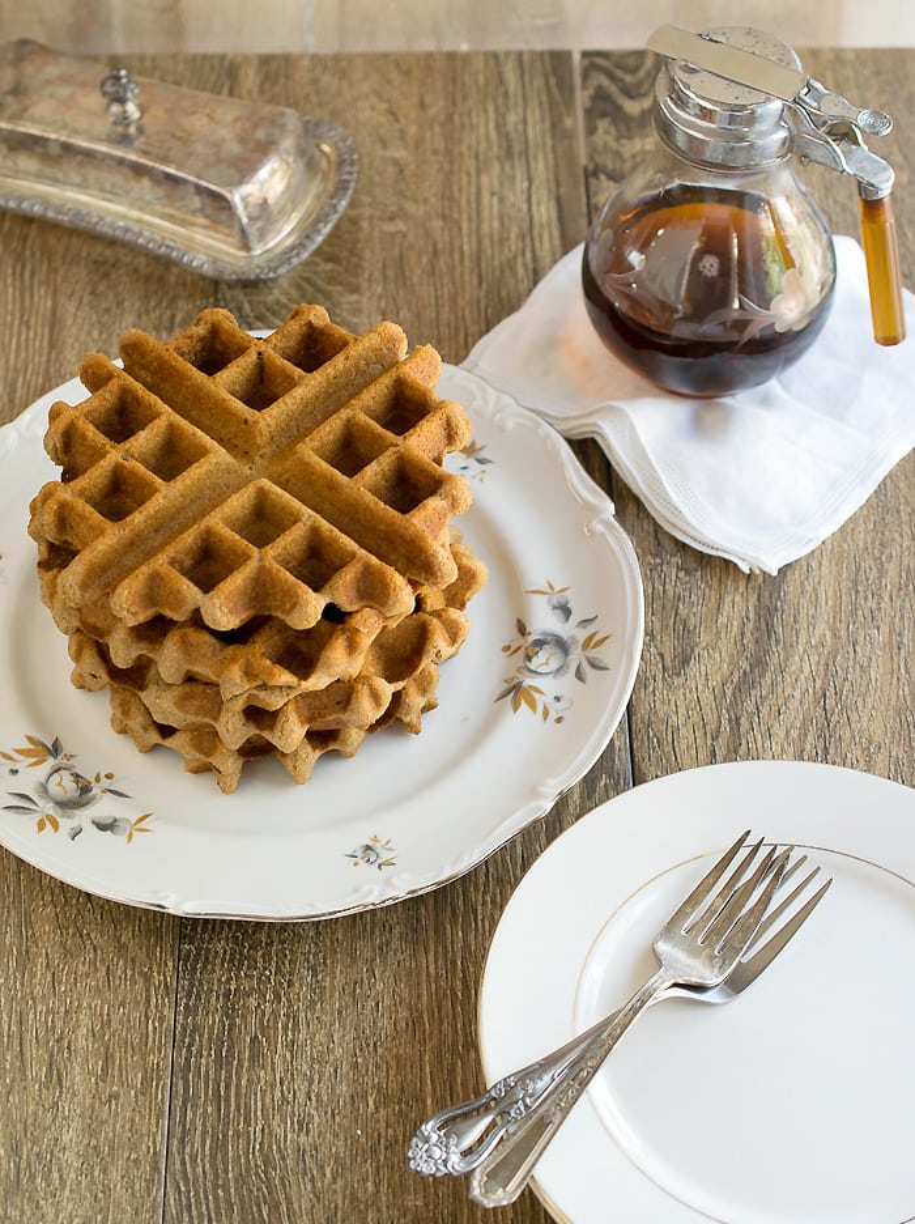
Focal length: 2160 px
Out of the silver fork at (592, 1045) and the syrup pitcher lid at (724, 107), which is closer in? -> The silver fork.
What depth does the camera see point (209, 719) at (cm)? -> 76.2 cm.
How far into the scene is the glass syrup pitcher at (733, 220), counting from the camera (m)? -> 0.868 m.
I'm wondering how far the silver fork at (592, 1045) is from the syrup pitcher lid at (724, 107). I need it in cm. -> 35.9 cm.
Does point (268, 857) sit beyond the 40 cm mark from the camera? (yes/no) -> Yes.
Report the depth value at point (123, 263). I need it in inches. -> 39.3 in.
